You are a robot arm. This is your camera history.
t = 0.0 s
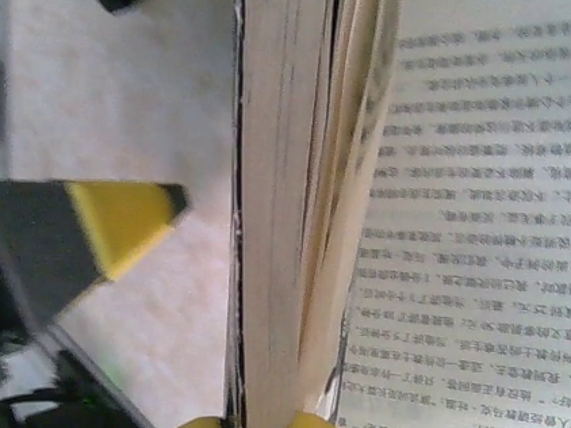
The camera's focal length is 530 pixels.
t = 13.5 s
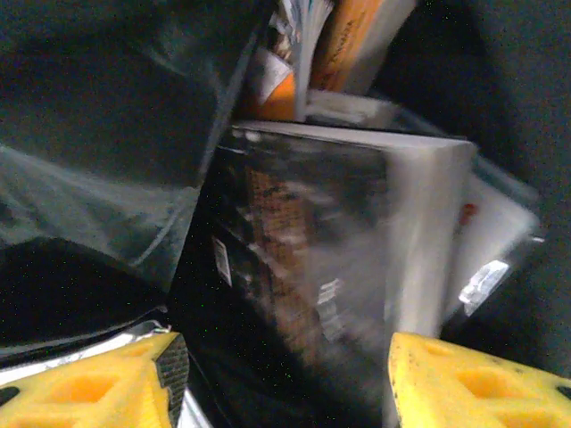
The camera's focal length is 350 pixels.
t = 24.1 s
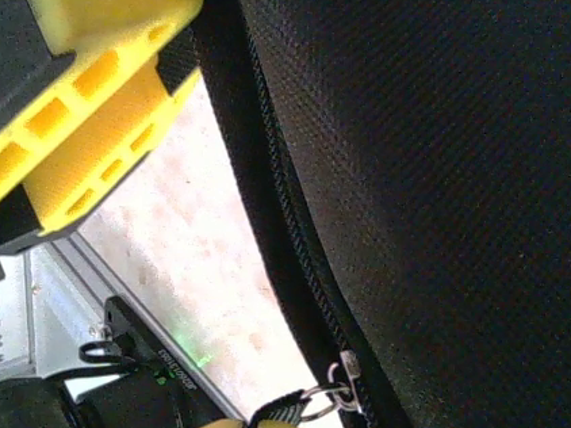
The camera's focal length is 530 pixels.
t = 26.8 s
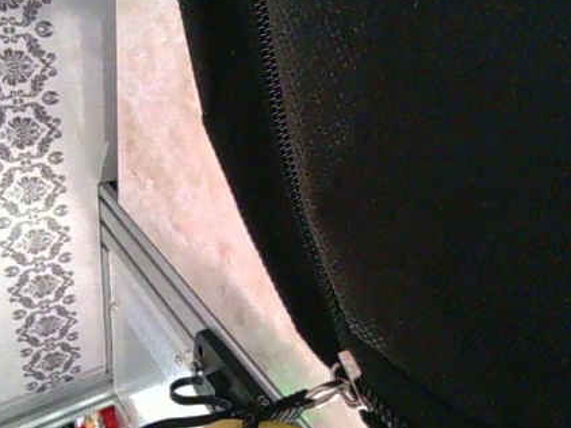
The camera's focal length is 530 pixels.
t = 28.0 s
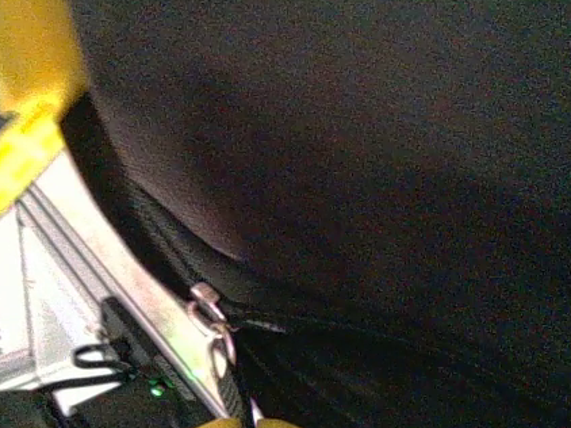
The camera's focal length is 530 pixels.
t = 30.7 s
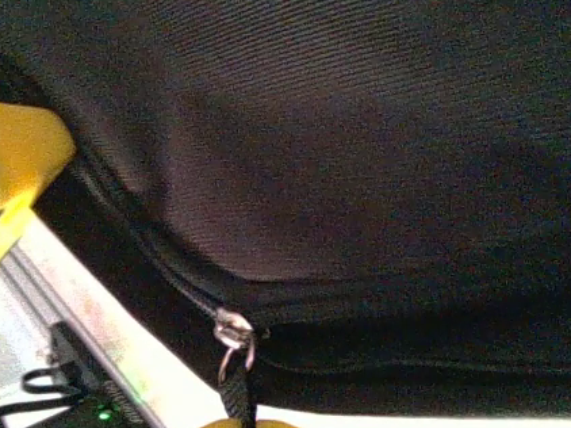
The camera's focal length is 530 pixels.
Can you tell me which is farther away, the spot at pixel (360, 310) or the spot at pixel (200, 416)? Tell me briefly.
The more distant is the spot at pixel (200, 416).

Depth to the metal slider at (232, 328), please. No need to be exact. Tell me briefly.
Around 5 inches.

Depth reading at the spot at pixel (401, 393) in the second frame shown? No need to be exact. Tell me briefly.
About 3 inches.

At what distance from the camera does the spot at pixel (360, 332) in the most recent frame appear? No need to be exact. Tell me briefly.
Maybe 5 inches.

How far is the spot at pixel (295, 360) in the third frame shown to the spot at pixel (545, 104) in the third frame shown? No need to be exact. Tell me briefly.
Approximately 8 inches.

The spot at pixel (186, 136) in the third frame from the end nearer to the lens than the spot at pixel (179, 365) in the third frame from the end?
yes

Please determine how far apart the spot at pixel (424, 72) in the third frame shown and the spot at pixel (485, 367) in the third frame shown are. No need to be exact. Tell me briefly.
Just about 2 inches.

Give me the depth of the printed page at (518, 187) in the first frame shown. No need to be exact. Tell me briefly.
Estimated at 8 inches.

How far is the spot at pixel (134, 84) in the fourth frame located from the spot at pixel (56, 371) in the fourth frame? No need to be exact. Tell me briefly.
About 16 inches.

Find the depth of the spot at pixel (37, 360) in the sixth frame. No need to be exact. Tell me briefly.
Around 19 inches.

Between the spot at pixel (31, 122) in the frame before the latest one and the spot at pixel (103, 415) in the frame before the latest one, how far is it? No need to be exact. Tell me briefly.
That's roughly 10 inches.

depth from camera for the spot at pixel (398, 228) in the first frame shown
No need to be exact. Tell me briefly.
It's 9 inches away.

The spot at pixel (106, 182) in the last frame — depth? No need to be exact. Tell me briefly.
6 inches.

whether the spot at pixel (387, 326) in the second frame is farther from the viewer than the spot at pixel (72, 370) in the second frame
yes

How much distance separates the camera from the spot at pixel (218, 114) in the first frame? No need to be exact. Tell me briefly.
Looks like 12 inches.

